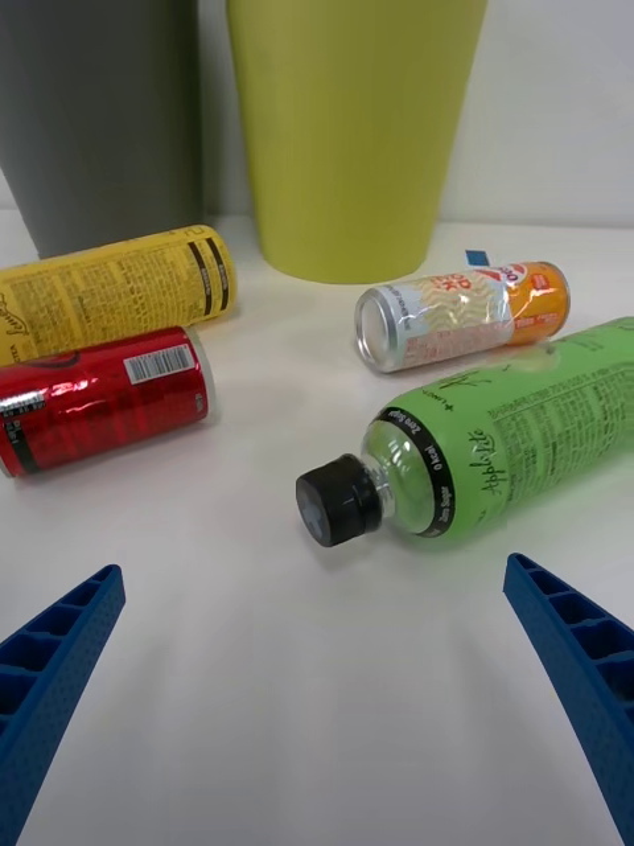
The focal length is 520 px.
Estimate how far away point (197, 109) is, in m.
0.422
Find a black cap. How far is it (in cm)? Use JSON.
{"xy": [340, 500], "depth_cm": 19.0}
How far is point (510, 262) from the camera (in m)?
0.481
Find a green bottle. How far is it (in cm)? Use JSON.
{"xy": [455, 456], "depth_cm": 19.1}
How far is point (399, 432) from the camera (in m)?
0.201
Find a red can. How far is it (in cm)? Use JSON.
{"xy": [69, 406], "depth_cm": 23.6}
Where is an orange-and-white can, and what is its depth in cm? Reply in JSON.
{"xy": [449, 315], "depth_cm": 30.8}
